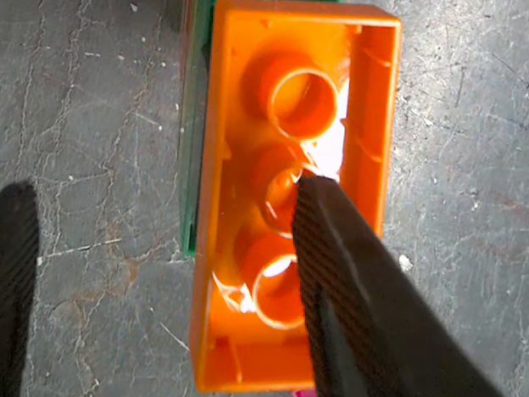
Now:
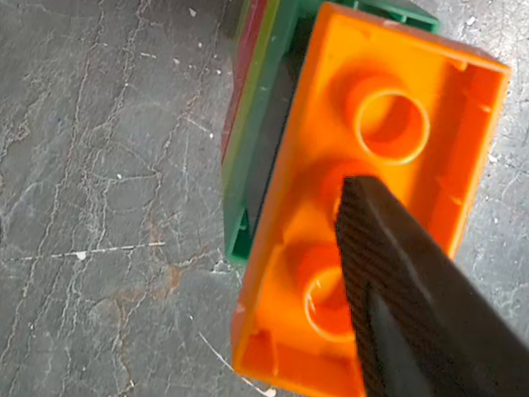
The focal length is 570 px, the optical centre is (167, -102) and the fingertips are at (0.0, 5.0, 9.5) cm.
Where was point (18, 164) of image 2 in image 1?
out of view
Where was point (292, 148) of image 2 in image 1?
[216, 137]
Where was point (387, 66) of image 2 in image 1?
[293, 45]
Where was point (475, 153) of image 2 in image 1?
[384, 109]
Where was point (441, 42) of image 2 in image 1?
[339, 11]
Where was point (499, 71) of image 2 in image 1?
[393, 27]
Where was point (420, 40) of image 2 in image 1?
[318, 13]
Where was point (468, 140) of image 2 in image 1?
[377, 97]
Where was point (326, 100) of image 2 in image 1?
[240, 87]
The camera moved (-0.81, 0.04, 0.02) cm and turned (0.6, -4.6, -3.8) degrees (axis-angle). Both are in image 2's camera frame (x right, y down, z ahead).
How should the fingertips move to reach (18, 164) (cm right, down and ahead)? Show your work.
In image 1: out of view, so can't triangulate
Depth ≈ 24.1 cm
Right of the camera ≈ -6.3 cm
Down from the camera ≈ 10.6 cm
From the fingertips = (right, down, depth) − fingertips = (-6.3, 10.6, 24.1) − (0.0, 5.0, 9.5) = (-6.3, 5.6, 14.6) cm
Between the fingers? no
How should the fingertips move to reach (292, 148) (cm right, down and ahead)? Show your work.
In image 1: (216, 137)
Lens distortion: small
Corrected for the turn = (216, 137) rotated by (-0.6, 4.6, 3.8) degrees = (246, 151)
Shift in x = 246 − 292 = -46 px
Pixels from centre = 246 − 167 = 79 px
Depth = (focal length × move right − pixels from centre × move ahead) / shift = (570 × (-0.81) − 79 × 0.02) / (-46) = (-461.7 − 1.58) / (-46) = -463.28 / (-46) = 10.1 cm
Right of the camera ≈ 2.2 cm
Down from the camera ≈ 4.2 cm
From the fingertips = (right, down, depth) − fingertips = (2.2, 4.2, 10.1) − (0.0, 5.0, 9.5) = (2.2, -0.8, 0.6) cm
Between the fingers? maybe
